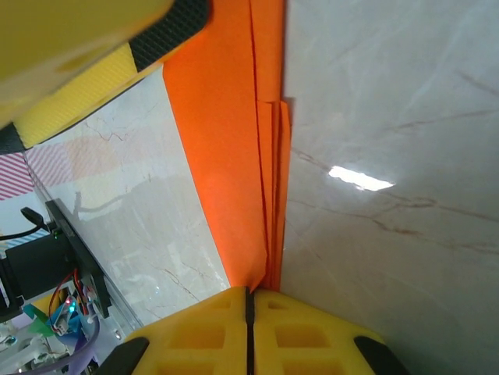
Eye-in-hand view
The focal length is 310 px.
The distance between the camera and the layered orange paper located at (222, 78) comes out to 3 inches.
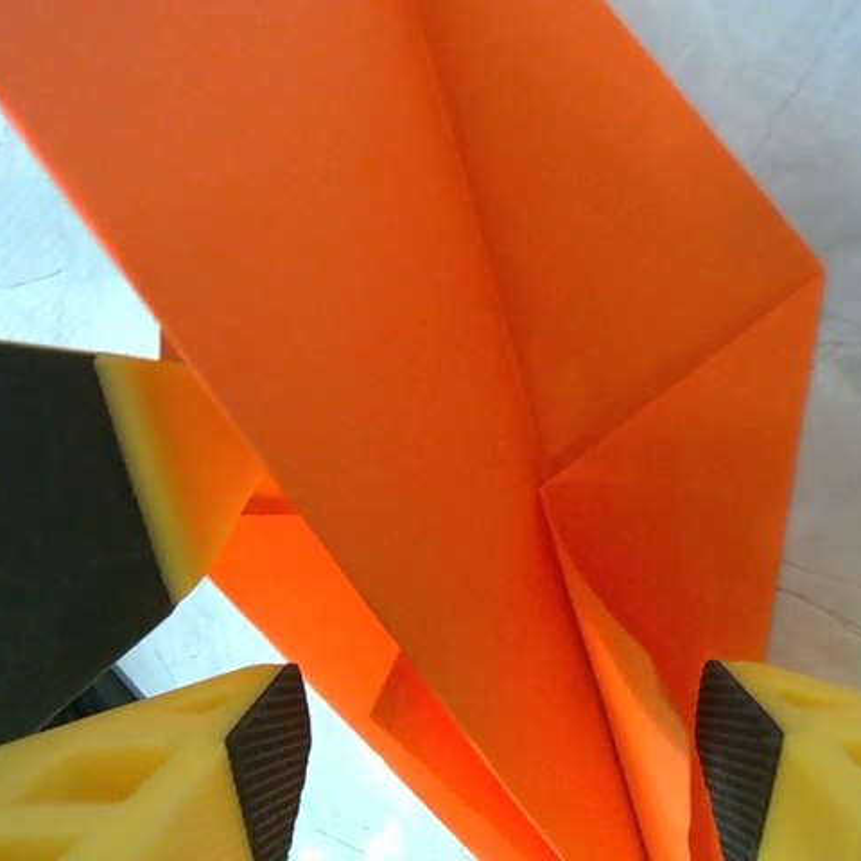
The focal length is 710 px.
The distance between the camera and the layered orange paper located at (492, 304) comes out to 4 inches.
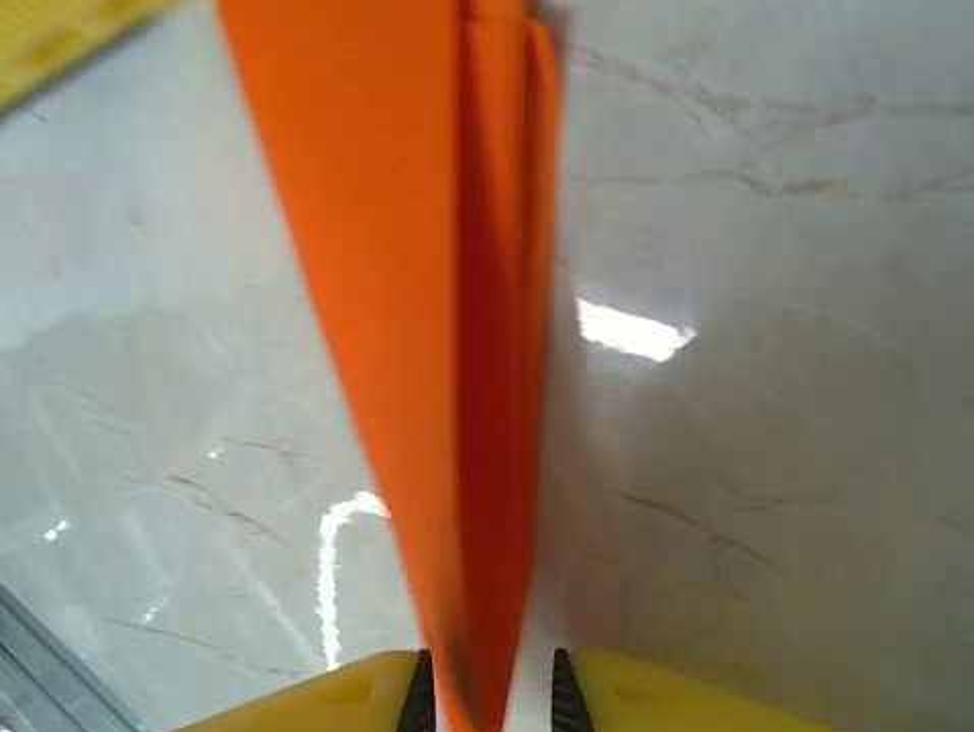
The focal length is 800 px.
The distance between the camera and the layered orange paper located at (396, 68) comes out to 3 inches.
